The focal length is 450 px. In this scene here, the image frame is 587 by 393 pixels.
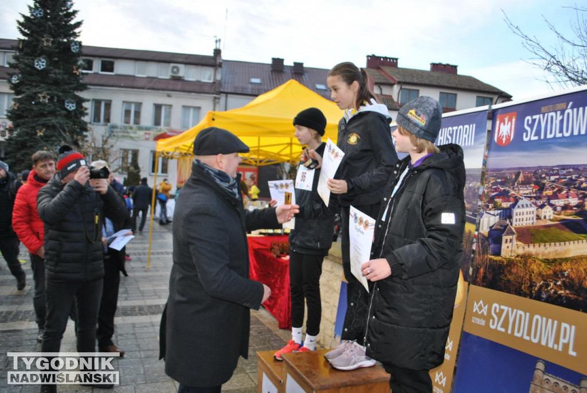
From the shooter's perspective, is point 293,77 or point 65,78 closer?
point 65,78

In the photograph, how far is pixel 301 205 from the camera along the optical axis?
3.71 metres

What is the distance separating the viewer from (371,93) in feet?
11.1

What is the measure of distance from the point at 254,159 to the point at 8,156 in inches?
823

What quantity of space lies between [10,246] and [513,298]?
309 inches

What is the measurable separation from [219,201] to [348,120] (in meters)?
1.36

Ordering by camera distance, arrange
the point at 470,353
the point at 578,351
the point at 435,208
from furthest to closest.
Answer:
the point at 470,353 → the point at 578,351 → the point at 435,208

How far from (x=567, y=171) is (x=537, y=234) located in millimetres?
462

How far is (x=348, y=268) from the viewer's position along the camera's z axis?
3.13 metres

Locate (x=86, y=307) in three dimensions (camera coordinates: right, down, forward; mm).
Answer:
(-1786, 953, 3850)

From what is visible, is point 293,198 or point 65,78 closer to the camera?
point 293,198

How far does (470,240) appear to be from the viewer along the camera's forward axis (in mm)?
3674

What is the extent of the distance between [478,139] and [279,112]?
3953mm

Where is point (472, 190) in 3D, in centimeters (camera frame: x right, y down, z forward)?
(148, -5, 369)

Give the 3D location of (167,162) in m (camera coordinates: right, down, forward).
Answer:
(-10.62, -2.89, 37.53)

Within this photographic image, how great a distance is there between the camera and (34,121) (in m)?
26.6

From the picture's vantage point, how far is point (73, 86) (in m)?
27.9

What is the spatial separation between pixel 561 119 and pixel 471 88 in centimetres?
4073

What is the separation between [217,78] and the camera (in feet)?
127

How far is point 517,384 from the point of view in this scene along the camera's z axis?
2.95 meters

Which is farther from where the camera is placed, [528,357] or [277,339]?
[277,339]

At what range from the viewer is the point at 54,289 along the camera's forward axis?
360 cm

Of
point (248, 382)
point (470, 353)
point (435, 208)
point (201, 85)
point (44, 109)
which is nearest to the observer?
point (435, 208)
